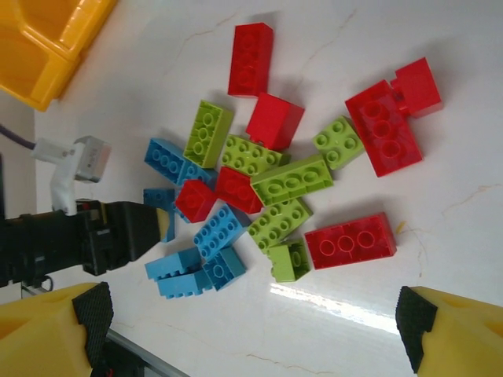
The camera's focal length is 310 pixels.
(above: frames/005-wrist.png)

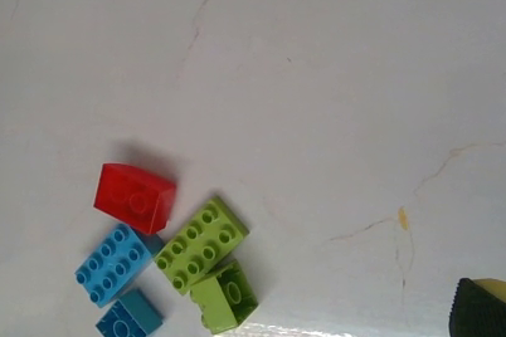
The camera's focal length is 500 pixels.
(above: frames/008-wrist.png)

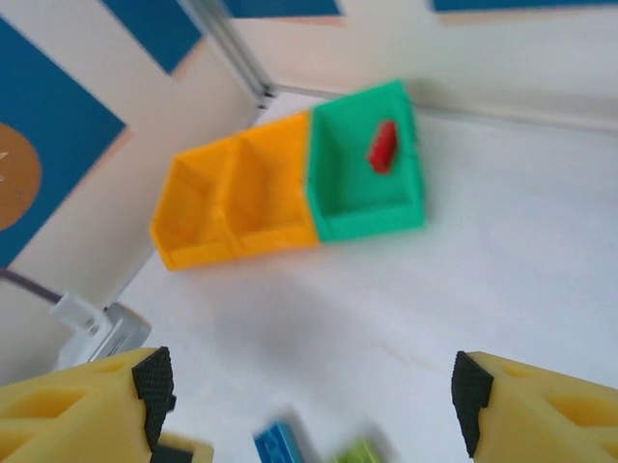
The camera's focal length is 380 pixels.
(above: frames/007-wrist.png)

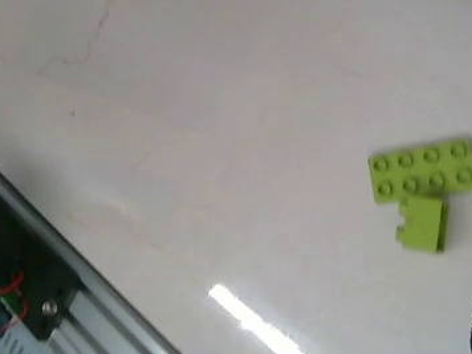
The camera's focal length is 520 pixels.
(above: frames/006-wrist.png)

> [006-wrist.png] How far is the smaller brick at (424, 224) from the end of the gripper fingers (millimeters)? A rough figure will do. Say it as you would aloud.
two hundred forty-four millimetres
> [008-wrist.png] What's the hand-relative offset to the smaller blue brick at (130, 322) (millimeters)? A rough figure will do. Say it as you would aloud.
fifty-two millimetres to the left; one hundred ninety-five millimetres down; one hundred sixty-five millimetres forward
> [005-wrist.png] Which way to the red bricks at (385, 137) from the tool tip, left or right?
right
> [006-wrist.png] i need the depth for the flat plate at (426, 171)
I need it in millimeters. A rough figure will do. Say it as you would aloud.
three hundred twenty-eight millimetres
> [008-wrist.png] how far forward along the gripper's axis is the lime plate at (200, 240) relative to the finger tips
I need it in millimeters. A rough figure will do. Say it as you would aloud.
one hundred seventy-six millimetres
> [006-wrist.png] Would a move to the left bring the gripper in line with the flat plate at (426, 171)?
no
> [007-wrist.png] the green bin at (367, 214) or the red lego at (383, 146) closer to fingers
the green bin
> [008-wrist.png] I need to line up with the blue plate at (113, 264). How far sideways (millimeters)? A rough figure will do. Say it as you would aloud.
sixty-three millimetres to the left
